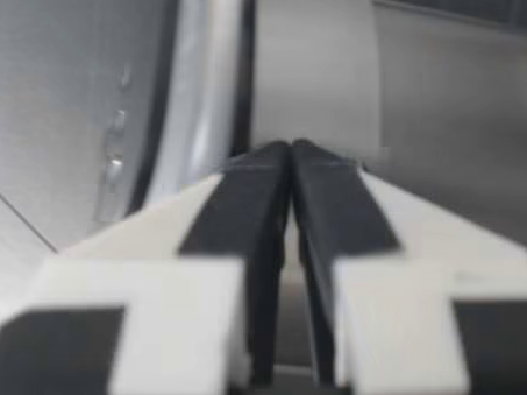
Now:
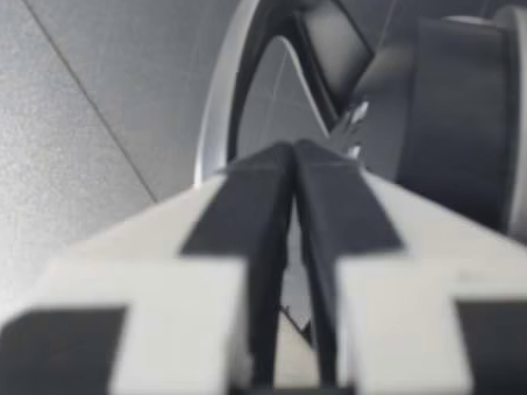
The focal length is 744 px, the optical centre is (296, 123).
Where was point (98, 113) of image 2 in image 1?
out of view
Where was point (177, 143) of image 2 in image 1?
[12, 137]
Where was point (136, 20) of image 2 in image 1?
out of view
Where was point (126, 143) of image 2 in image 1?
out of view
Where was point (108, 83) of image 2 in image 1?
out of view
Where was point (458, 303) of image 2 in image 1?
on the gripper
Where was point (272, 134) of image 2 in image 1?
[104, 114]
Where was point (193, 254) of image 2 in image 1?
on the gripper
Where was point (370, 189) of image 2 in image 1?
on the gripper
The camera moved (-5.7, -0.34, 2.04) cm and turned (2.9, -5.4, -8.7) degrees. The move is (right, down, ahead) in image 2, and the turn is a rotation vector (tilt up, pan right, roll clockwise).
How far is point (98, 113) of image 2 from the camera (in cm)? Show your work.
Same point in image 1: out of view, so can't triangulate
Depth by eye ≈ 41.9 cm
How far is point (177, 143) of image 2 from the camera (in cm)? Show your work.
Same point in image 1: (12, 137)
Lens distortion: small
Corrected for the turn = (12, 137) rotated by (-2.9, 5.4, 8.7) degrees = (88, 137)
Disparity in x = 88 - 177 = -89 px
Pixels from centre = 88 - 296 = -208 px
Depth = (focal length * move right - pixels from centre * move ahead) / disparity = (744 * (-5.7) - (-208) * 2.04) / (-89) = (-4240.8 - (-424.32)) / (-89) = -3816.48 / (-89) = 42.9 cm
